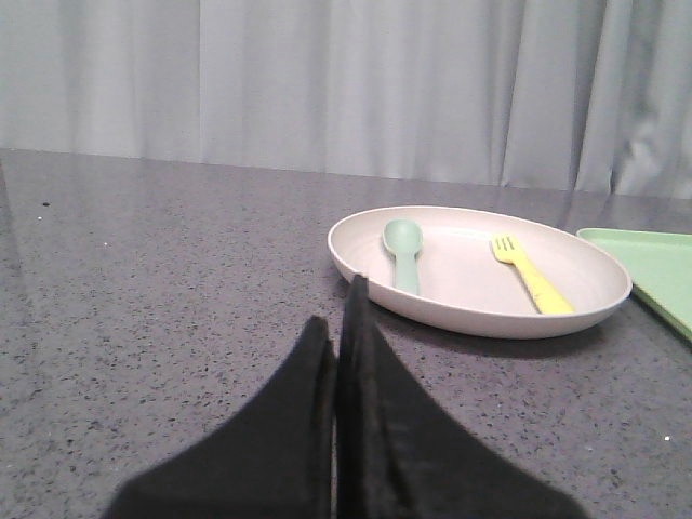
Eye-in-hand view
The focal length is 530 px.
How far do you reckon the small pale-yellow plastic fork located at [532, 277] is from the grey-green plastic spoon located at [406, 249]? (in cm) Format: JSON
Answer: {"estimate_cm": 10}
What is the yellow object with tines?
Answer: A fork.
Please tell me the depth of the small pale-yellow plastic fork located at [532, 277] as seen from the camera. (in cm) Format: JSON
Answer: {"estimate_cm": 41}
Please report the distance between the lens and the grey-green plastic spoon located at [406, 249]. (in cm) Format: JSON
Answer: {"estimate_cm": 44}
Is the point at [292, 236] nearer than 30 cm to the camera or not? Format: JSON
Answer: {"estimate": false}
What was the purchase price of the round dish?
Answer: The photo does not show its price.
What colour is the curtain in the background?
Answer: The curtain is a pale grey or white colour.
